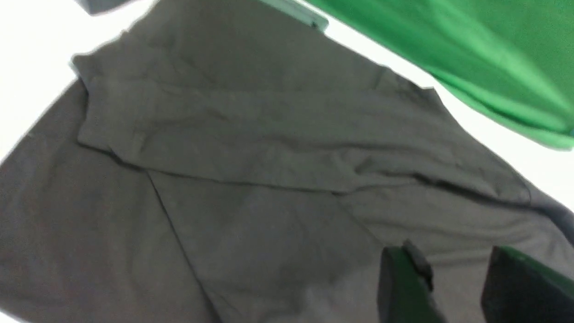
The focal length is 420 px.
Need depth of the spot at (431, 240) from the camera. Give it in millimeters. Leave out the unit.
509

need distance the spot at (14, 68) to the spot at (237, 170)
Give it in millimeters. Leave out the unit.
272

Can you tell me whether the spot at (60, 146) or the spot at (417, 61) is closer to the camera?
spot at (60, 146)

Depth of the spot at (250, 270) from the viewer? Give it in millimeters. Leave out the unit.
428

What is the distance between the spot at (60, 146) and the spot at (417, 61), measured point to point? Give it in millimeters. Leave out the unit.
486

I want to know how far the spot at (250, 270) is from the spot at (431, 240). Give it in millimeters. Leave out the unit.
228

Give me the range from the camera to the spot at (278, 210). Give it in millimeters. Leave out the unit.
470

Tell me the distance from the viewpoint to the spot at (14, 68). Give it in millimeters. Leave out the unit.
466

